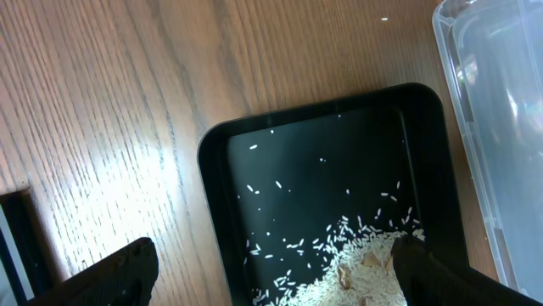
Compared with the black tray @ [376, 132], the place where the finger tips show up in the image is lower.
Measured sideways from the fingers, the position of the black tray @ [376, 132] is 9.2 centimetres to the right.
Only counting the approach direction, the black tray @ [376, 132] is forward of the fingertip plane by 15.8 centimetres.
